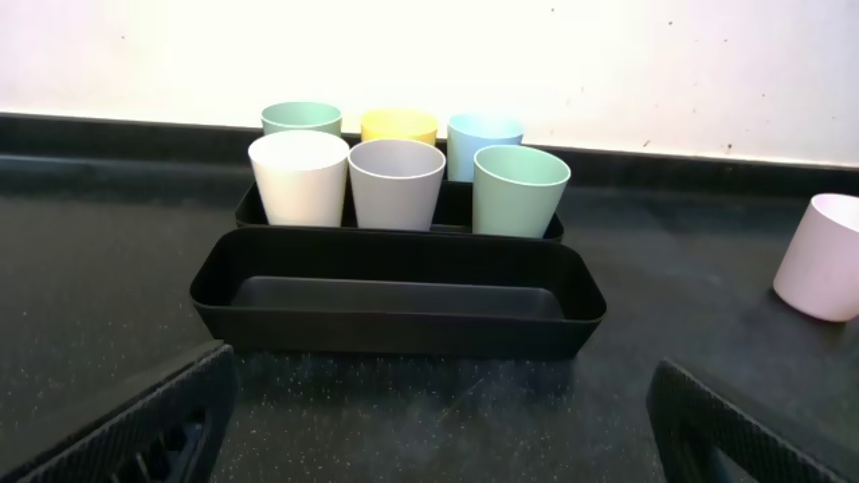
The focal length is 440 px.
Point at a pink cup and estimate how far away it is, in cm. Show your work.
Position in the image: (826, 258)
Opposite edges: (816, 195), (816, 317)
Size in pixels = 317 - 195 = 122 px
Physical size ~ 10.0 cm
Distance = focal length * physical size / size in pixels = 440 * 10.0 / 122 = 36.1 cm
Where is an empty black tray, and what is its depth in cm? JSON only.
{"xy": [396, 295], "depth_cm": 33.6}
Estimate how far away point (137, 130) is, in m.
0.492
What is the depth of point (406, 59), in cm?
45.7
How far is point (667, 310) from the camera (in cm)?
34.2
